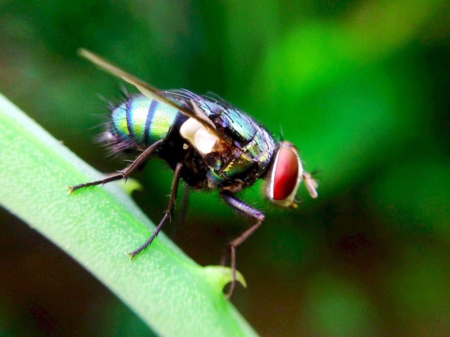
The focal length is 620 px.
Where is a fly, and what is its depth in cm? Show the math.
Position in the image: (202, 149)
Edge pixels: (79, 54), (315, 196)
Span in pixels = √((315 − 79)² + (196 − 54)²) = 275 px
Actual span ≈ 1.1 cm
Depth = focal length × actual span ÷ span in pixels = 620 × 1.1 ÷ 275 = 2.5 cm
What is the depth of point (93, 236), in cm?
1.6
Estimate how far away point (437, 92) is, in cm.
3.3
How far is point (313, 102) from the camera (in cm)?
3.2
